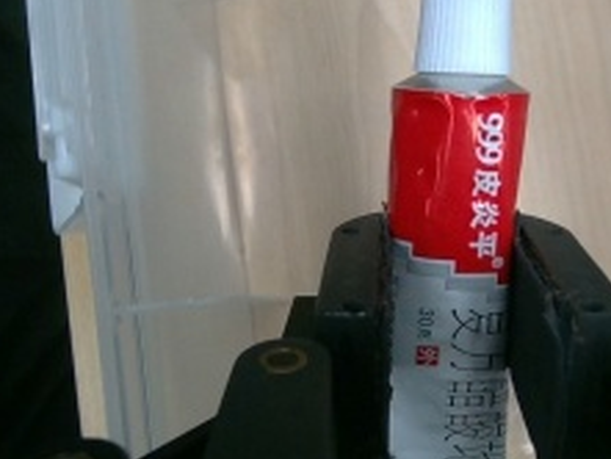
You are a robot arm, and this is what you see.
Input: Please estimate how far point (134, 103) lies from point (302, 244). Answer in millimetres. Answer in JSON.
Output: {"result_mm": 90}
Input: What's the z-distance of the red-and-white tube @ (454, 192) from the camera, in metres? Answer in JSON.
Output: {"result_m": 0.09}
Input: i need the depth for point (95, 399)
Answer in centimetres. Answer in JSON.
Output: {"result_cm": 23}
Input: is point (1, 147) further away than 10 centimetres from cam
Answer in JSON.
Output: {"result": true}
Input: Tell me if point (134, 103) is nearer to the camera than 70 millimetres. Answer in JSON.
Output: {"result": false}
